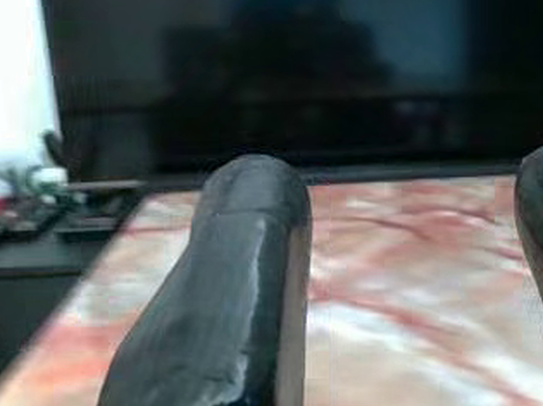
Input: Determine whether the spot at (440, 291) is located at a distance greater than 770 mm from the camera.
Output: no
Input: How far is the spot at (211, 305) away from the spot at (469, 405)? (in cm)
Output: ~34.9 cm
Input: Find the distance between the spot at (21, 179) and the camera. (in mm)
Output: ~1446 mm
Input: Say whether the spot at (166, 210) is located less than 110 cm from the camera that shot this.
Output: yes
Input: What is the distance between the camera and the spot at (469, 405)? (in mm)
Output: ~377 mm
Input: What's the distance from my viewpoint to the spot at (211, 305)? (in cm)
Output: ~6.4 cm
